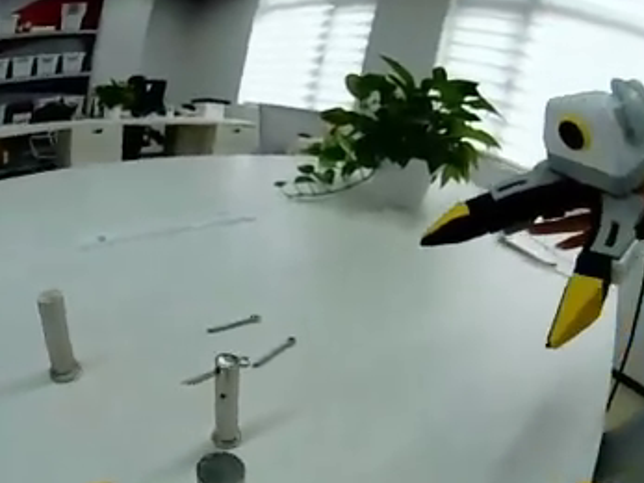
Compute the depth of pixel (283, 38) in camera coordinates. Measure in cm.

Depth: 360.2 cm.

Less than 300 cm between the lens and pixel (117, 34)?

no

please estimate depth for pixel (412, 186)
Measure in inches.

That's 35.3 in.

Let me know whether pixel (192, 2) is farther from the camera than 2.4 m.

yes

